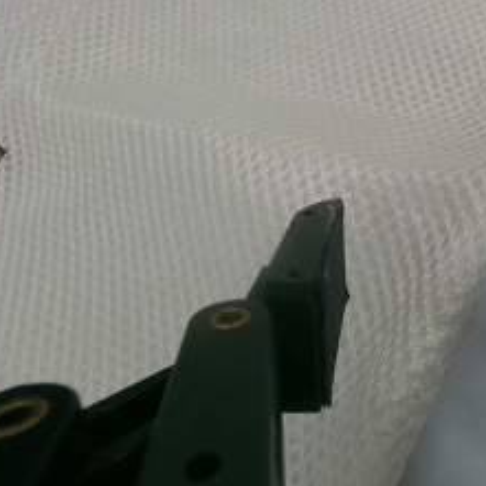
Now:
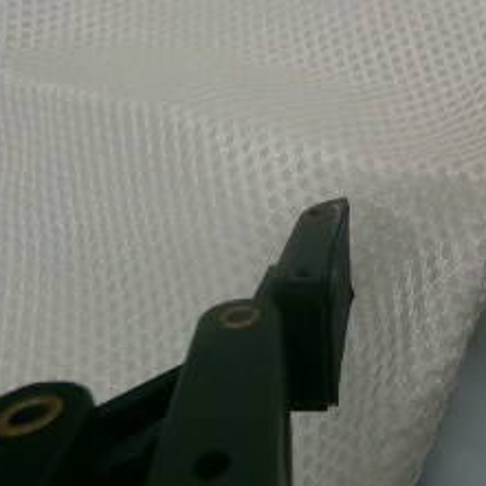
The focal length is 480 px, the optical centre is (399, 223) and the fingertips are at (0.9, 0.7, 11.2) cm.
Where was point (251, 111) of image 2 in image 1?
[273, 131]
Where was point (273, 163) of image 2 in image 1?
[292, 174]
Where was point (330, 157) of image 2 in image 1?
[342, 167]
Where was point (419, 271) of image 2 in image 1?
[417, 273]
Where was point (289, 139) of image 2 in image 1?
[306, 153]
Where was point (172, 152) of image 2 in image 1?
[204, 167]
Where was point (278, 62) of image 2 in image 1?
[295, 93]
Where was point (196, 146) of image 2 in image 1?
[225, 161]
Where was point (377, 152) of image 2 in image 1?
[382, 162]
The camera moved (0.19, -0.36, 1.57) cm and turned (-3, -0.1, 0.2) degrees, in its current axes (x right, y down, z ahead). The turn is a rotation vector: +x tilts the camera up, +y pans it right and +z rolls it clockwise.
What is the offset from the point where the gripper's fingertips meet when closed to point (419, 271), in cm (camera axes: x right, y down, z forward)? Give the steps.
In image 1: (417, 273)
Lens distortion: small
With the camera's turn undone = (417, 273) rotated by (3, 0.1, -0.2) degrees = (418, 248)
Parallax in y = 248 - 271 = -23 px
Pixels from centre = 248 - 223 = 25 px
Depth = (focal length × move down - pixels from centre × move ahead) / parallax = (480 × (-0.36) - 25 × 1.57) / (-23) = (-172.8 - 39.25) / (-23) = -212.05 / (-23) = 9.2 cm
Right of the camera = (x - centre x) × depth / focal length = (419 - 399) × 9.2 / 480 = 0.4 cm
Down from the camera = (y - centre y) × depth / focal length = (271 - 223) × 9.2 / 480 = 0.9 cm
Offset = (right, down, depth) - fingertips = (0.4, 0.9, 9.2) - (0.9, 0.7, 11.2) = (-0.5, 0.2, -2.0) cm
Between the fingers? yes
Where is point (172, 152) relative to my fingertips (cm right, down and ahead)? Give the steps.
In image 1: (204, 167)
Lens distortion: small
With the camera's turn undone = (204, 167) rotated by (3, 0.1, -0.2) degrees = (203, 142)
Parallax in x = 203 - 172 = 31 px
Pixels from centre = 203 - 399 = -196 px
Depth = (focal length × move right - pixels from centre × move ahead) / parallax = (480 × 0.19 - (-196) × 1.57) / 31 = (91.2 - (-307.72)) / 31 = 398.92 / 31 = 12.9 cm
Right of the camera = (x - centre x) × depth / focal length = (172 - 399) × 12.9 / 480 = -6.1 cm
Down from the camera = (y - centre y) × depth / focal length = (152 - 223) × 12.9 / 480 = -1.9 cm
Offset = (right, down, depth) - fingertips = (-6.1, -1.9, 12.9) - (0.9, 0.7, 11.2) = (-7.0, -2.6, 1.7) cm
Between the fingers? no
